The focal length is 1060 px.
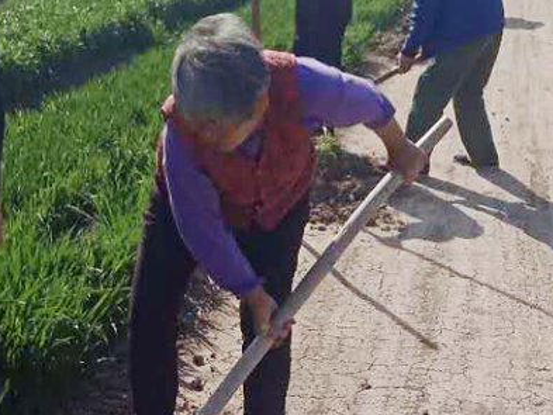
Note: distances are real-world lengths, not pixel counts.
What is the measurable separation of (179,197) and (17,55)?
6.76 metres

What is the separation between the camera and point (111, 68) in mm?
10928

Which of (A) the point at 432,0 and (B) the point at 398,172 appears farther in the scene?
(A) the point at 432,0

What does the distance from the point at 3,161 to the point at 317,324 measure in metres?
1.94

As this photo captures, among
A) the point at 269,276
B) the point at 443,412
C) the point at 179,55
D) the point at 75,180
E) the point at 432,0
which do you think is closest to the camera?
the point at 179,55

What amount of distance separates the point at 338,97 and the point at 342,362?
6.04 ft

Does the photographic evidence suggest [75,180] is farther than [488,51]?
No

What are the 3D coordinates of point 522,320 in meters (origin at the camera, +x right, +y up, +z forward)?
(1.17, -0.53, 5.03)

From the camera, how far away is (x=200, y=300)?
5.03 metres

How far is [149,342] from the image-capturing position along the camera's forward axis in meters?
3.26

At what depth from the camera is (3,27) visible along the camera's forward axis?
33.8 feet

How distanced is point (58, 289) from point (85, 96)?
12.7ft

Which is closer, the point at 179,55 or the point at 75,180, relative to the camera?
the point at 179,55

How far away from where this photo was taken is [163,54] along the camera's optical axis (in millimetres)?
9759

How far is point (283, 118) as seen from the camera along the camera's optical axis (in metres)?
2.92

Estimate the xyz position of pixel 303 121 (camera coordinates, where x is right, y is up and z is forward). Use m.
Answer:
(0.08, 0.24, 2.98)

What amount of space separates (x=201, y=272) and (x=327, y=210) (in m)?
1.42

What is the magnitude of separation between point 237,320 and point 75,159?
164cm

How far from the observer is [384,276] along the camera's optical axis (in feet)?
18.1

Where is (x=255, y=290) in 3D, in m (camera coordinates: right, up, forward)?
(-0.06, -0.23, 2.95)

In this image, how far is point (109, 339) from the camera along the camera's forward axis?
4.40 metres

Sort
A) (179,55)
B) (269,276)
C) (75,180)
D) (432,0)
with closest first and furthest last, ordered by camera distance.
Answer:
(179,55) → (269,276) → (75,180) → (432,0)

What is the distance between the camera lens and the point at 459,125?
7.36 metres
